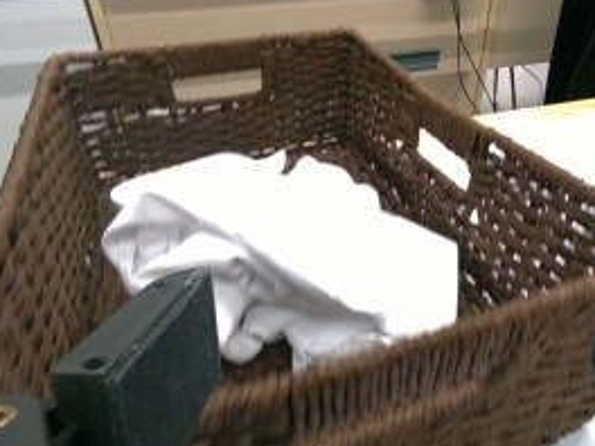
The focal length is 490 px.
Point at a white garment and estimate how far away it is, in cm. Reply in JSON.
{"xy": [334, 275], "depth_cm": 24.2}
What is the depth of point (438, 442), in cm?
20.1
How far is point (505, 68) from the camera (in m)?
1.758
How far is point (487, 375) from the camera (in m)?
0.192
